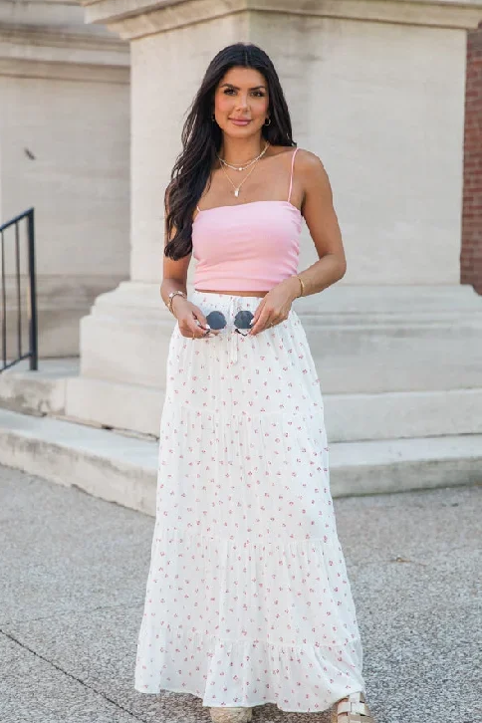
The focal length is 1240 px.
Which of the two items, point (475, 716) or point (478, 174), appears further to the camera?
point (478, 174)

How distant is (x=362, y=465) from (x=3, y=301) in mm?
4045

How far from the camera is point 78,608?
4.67 m

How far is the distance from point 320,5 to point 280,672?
449cm

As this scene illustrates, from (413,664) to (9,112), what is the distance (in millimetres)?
7122

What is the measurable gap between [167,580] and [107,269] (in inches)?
274

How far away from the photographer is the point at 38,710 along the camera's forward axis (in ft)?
12.0

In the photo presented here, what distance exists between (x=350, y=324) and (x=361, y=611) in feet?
8.96

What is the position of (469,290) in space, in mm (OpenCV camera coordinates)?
(1387, -432, 7513)

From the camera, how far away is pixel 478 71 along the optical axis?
12.3m

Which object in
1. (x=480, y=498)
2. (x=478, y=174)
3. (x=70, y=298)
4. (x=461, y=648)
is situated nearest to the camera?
(x=461, y=648)

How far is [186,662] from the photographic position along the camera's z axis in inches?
140

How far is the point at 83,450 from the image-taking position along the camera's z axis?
22.4 feet

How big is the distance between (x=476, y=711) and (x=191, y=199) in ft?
5.57

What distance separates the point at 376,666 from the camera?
3.98 meters

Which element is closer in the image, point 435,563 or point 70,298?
point 435,563

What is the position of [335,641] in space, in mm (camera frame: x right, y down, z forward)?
(258, 767, 3376)

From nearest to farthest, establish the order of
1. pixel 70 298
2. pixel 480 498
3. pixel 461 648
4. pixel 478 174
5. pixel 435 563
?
pixel 461 648 → pixel 435 563 → pixel 480 498 → pixel 70 298 → pixel 478 174

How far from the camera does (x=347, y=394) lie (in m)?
6.98

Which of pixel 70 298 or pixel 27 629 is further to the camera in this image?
pixel 70 298

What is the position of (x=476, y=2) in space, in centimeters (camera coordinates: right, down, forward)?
(137, -210, 724)

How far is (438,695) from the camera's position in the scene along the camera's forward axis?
3722mm

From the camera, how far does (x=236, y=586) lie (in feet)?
11.4
